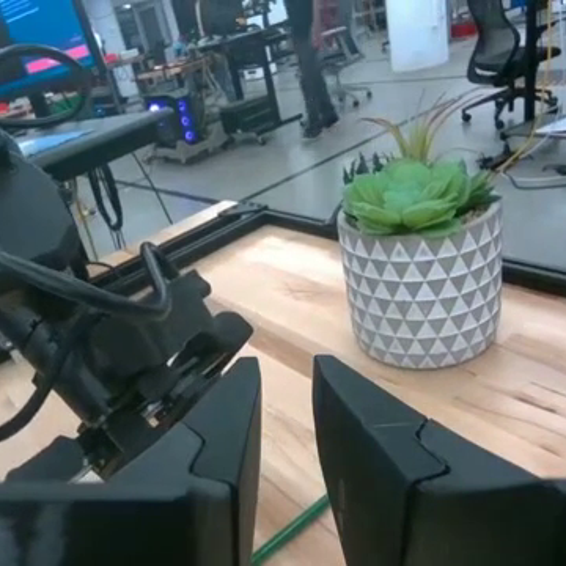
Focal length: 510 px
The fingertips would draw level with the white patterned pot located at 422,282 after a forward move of 10.8 inches.
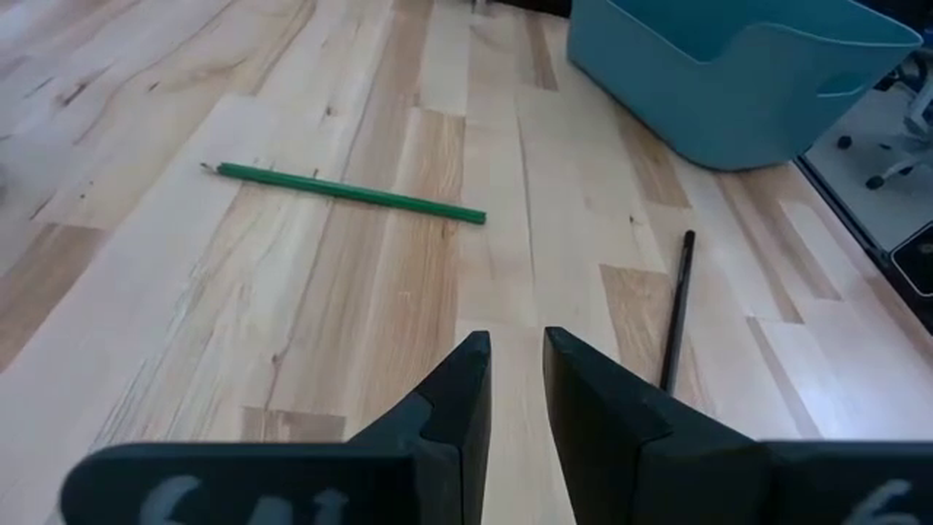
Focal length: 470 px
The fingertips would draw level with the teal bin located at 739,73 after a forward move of 10.6 inches.
